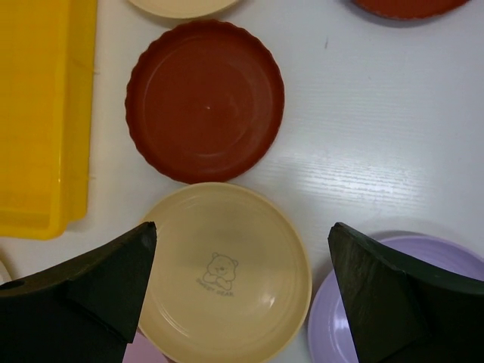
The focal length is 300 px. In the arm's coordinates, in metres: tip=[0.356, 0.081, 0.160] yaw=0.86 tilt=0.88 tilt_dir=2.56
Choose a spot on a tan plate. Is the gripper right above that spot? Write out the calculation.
Tan plate: at (228, 298)
Going straight down, the gripper lands at: (266, 208)
Gap right in the picture ≈ -0.043 m
Gap up in the picture ≈ -0.100 m
Picture right, in the arm's axes = (cos(yaw), sin(yaw)) = (cos(0.86), sin(0.86)) = (0.652, 0.758)
Picture up, in the arm's axes = (-sin(yaw), cos(yaw)) = (-0.758, 0.652)
Move = gap right · picture right + gap up · picture up = -0.043 · (0.652, 0.758) + (-0.100) · (-0.758, 0.652) = (0.048, -0.098) m
New position = tip + move = (0.356, 0.081) + (0.048, -0.098) = (0.404, -0.017) m
Length of the move = √(0.048² + (-0.098)²) = 0.109 m
Lined up (within 0.02 m)? 0.109 ≥ 0.02, so no
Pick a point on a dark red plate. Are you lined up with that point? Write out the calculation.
Dark red plate: at (204, 103)
Going straight down, the gripper lands at: (266, 208)
Gap right in the picture ≈ -0.069 m
Gap up in the picture ≈ 0.114 m
Picture right, in the arm's axes = (cos(yaw), sin(yaw)) = (cos(0.86), sin(0.86)) = (0.652, 0.758)
Picture up, in the arm's axes = (-sin(yaw), cos(yaw)) = (-0.758, 0.652)
Move = gap right · picture right + gap up · picture up = -0.069 · (0.652, 0.758) + 0.114 · (-0.758, 0.652) = (-0.131, 0.022) m
New position = tip + move = (0.356, 0.081) + (-0.131, 0.022) = (0.225, 0.103) m
Length of the move = √((-0.131)² + 0.022²) = 0.133 m
Lined up (within 0.02 m)? 0.133 ≥ 0.02, so no
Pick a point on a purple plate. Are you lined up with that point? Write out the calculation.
Purple plate: at (331, 345)
Going straight down, the gripper lands at: (266, 208)
Gap right in the picture ≈ 0.067 m
Gap up in the picture ≈ -0.143 m
Picture right, in the arm's axes = (cos(yaw), sin(yaw)) = (cos(0.86), sin(0.86)) = (0.652, 0.758)
Picture up, in the arm's axes = (-sin(yaw), cos(yaw)) = (-0.758, 0.652)
Move = gap right · picture right + gap up · picture up = 0.067 · (0.652, 0.758) + (-0.143) · (-0.758, 0.652) = (0.152, -0.042) m
New position = tip + move = (0.356, 0.081) + (0.152, -0.042) = (0.508, 0.039) m
Length of the move = √(0.152² + (-0.042)²) = 0.158 m
Lined up (within 0.02 m)? 0.158 ≥ 0.02, so no
